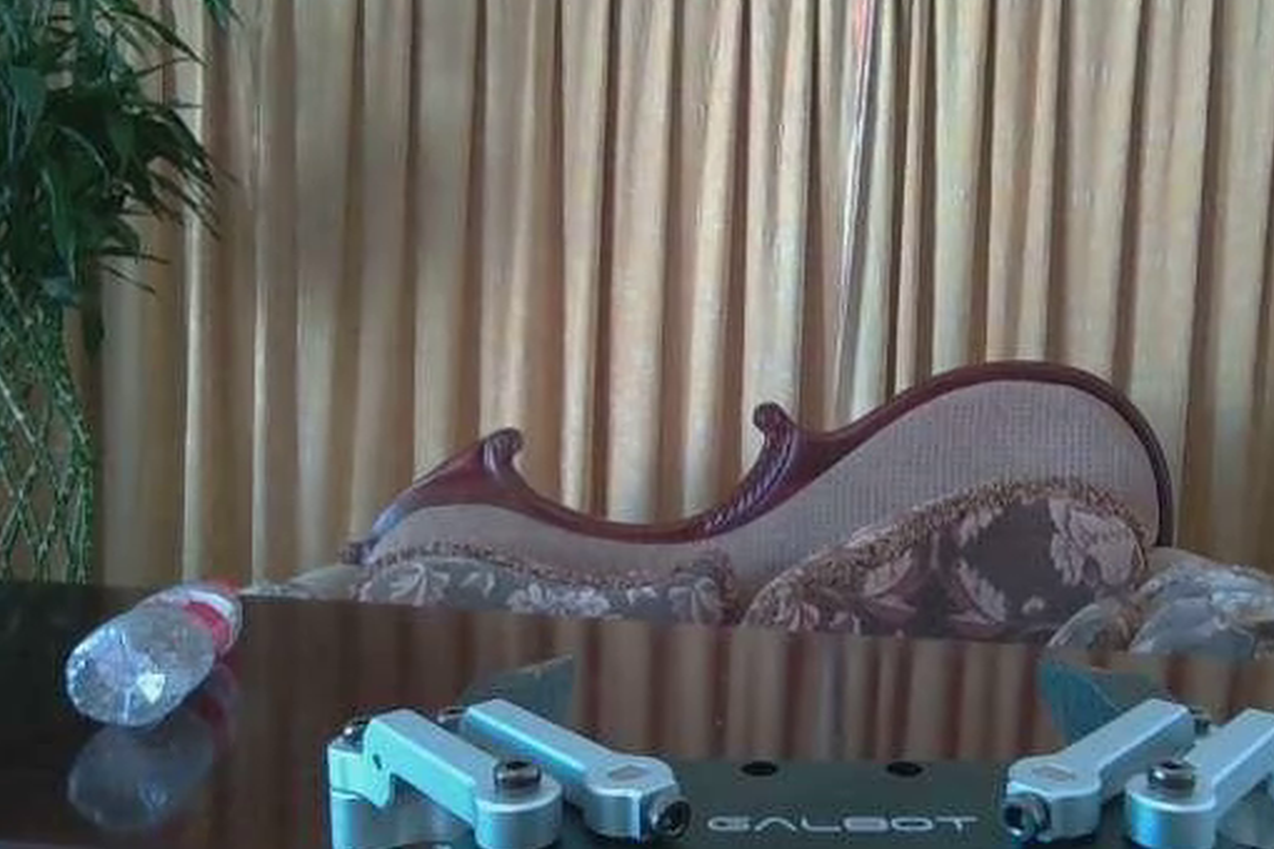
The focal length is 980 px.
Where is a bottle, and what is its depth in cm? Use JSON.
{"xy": [136, 667], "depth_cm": 54.8}
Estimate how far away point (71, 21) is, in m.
2.014
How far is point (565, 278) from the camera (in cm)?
257.1
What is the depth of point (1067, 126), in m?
2.483
